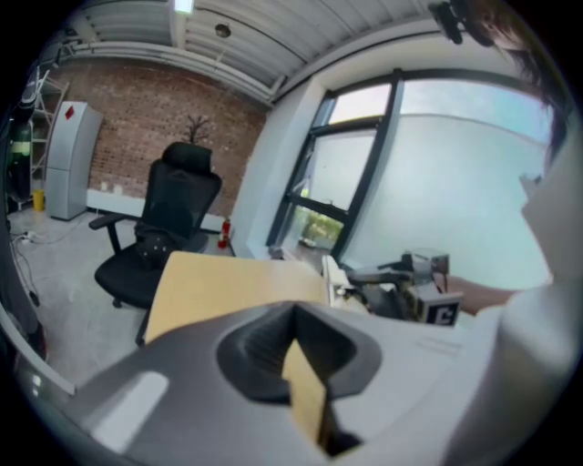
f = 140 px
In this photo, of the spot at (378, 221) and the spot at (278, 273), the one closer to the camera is the spot at (278, 273).
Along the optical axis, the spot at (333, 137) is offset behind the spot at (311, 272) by 640 mm.
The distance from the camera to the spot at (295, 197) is 1530 mm.
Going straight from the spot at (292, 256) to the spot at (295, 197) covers 716 mm.
